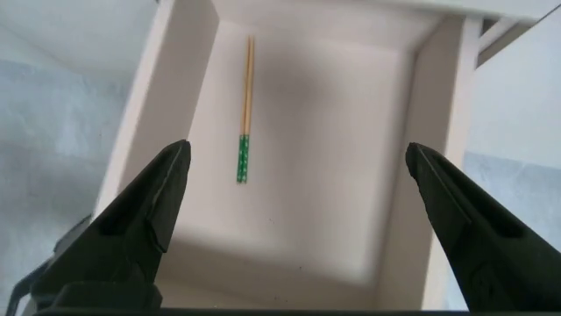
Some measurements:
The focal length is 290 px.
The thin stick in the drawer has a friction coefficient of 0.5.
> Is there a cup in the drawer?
No, there isn't.
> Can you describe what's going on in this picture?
The view looks down into an open, pale drawer that is almost empty, with one thin stick lying toward its left side. Dark gripper fingers reach in from the left and right edges of the photo. A greyish floor shows on both sides of the drawer.
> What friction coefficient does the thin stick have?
0.5
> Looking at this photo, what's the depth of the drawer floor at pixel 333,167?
0.412 m
